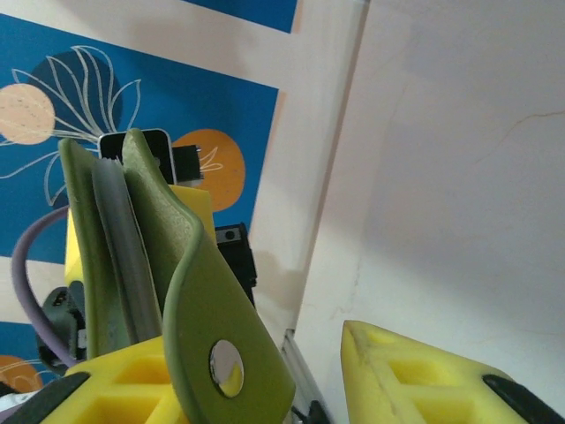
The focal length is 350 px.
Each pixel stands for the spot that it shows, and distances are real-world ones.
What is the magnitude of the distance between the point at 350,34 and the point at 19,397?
2.504 feet

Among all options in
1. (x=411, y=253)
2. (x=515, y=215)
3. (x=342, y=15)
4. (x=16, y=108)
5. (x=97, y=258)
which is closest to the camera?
(x=97, y=258)

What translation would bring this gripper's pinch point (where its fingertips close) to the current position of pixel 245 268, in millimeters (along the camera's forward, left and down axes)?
(105, 21, -1)

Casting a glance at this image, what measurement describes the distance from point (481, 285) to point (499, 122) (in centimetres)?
14.5

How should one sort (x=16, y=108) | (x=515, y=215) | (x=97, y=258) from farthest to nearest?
(x=16, y=108)
(x=515, y=215)
(x=97, y=258)

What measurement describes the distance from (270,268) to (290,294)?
0.074 m

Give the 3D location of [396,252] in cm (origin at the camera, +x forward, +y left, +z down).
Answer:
(42.1, -14.1, 4.9)

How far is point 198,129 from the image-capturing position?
658 millimetres

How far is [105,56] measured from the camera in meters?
0.603

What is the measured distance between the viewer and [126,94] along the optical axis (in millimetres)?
620

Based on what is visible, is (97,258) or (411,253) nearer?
(97,258)

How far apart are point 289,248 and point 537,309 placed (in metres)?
0.520

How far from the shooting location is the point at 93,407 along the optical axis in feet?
0.186

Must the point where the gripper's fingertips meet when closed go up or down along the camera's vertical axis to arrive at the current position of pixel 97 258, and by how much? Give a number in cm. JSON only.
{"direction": "up", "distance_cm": 2.1}

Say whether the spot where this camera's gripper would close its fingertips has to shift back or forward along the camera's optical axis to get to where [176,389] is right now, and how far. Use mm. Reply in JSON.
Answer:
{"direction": "back", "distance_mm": 35}

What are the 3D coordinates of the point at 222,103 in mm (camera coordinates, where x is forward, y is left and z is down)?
(662, 111, -207)

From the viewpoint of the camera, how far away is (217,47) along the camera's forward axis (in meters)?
0.645

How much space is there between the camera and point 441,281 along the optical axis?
338 millimetres

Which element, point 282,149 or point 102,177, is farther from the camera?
point 282,149

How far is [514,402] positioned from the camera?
0.185 ft

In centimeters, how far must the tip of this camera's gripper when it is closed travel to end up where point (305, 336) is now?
59.8

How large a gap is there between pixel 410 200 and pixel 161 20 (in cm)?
53.5

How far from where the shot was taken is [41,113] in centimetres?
59.3

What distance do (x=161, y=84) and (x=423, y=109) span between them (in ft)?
1.501

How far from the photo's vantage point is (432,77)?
416mm

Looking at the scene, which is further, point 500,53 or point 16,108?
point 16,108

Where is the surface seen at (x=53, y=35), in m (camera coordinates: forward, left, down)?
(0.581, 0.385, -0.298)
